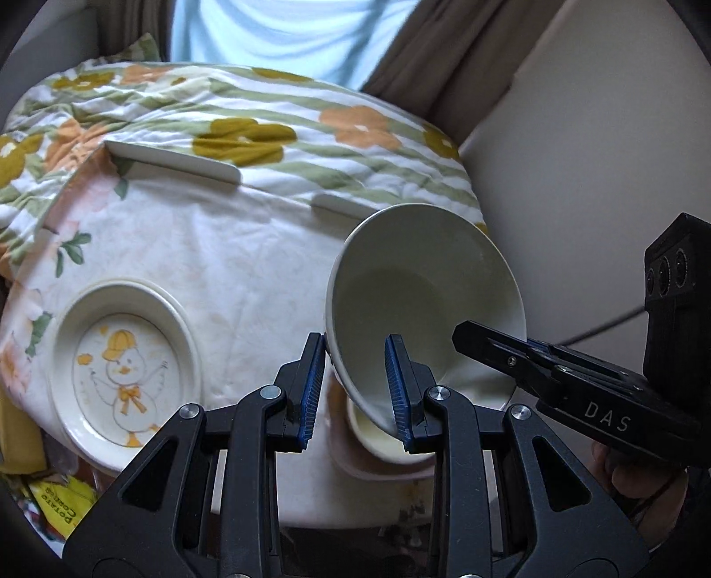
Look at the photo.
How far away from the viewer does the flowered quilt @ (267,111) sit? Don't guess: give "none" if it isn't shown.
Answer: Approx. 0.740 m
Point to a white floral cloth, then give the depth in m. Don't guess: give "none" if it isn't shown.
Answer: (231,267), 0.296 m
